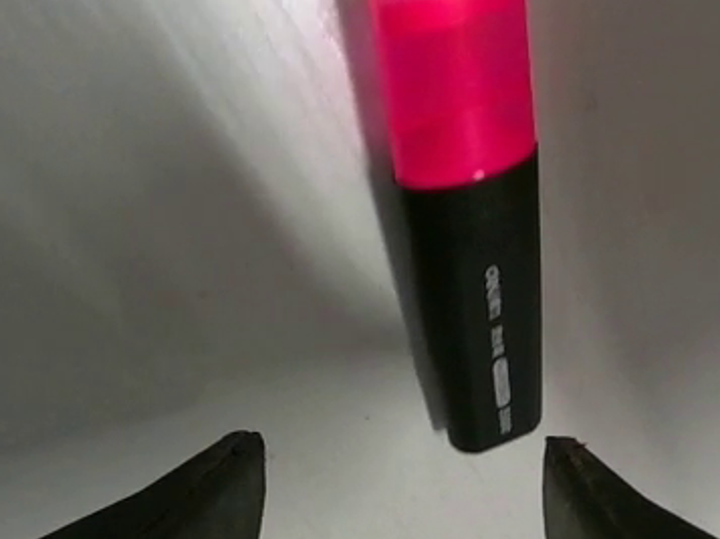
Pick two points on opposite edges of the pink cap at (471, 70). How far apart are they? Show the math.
Real size: about 2.5 cm
Endpoints: (381, 83), (529, 62)
Apparent size = sqrt((529 - 381)^2 + (83 - 62)^2) = 149 px
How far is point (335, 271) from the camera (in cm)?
15.6
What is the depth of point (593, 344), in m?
0.20
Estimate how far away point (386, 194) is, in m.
0.15
